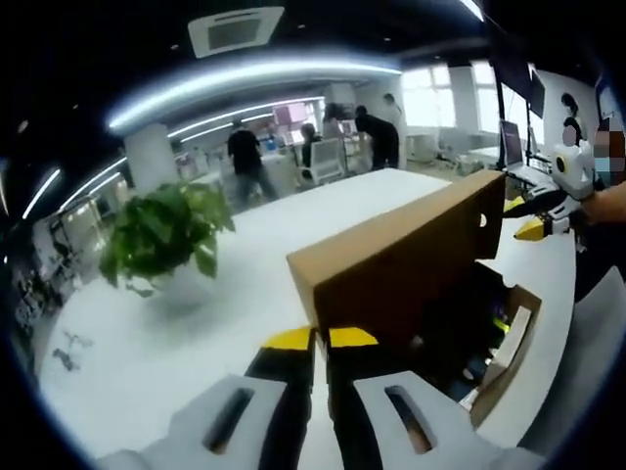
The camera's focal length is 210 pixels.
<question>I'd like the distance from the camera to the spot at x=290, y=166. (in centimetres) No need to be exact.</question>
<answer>About 294 centimetres</answer>
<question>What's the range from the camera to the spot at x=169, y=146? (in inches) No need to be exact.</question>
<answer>About 153 inches</answer>
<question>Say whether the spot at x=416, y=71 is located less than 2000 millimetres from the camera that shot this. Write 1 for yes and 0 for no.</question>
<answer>0</answer>
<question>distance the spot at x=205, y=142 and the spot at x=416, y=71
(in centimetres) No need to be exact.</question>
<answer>About 584 centimetres</answer>
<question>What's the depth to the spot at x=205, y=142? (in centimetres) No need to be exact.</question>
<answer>About 452 centimetres</answer>
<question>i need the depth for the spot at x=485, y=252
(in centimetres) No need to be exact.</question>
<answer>About 26 centimetres</answer>
